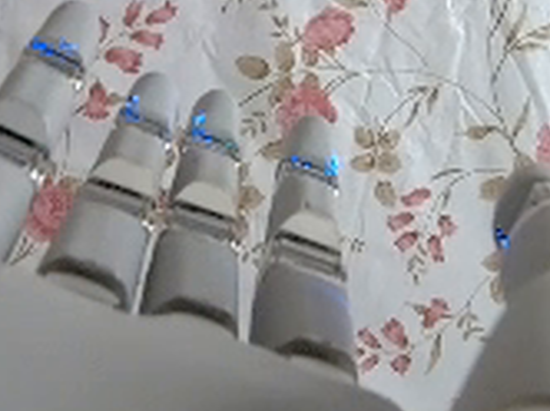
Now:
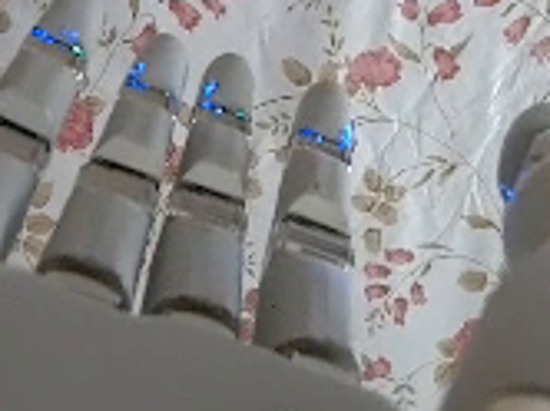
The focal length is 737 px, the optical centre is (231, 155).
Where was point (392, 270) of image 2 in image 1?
[413, 213]
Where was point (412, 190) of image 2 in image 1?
[405, 130]
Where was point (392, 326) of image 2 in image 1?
[433, 265]
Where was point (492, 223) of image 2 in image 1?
[492, 128]
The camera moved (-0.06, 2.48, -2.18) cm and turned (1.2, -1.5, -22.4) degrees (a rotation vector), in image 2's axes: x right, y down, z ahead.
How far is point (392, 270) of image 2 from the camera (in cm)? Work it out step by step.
In image 1: (413, 213)
Lens distortion: small, but non-square pixels can throw off triangulation
Estimated depth ≈ 63.9 cm
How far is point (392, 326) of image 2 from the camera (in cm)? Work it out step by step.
In image 1: (433, 265)
Lens distortion: small, but non-square pixels can throw off triangulation
Estimated depth ≈ 65.0 cm
